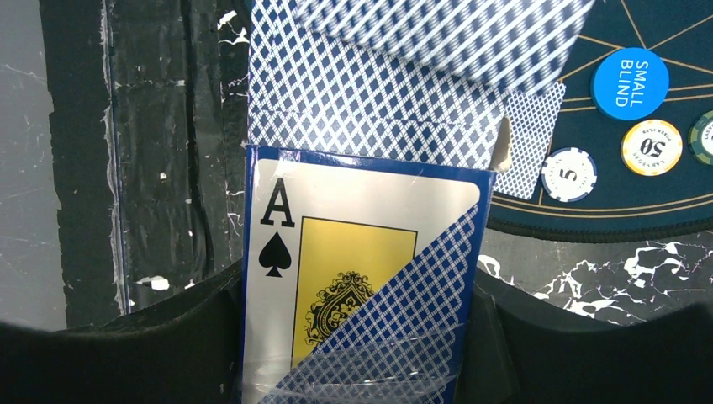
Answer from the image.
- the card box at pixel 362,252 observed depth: 9.7 cm
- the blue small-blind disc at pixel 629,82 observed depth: 25.4 cm
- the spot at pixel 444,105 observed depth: 9.1 cm
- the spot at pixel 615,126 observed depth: 26.2 cm
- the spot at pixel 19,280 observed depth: 31.4 cm
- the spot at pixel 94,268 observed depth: 30.7 cm
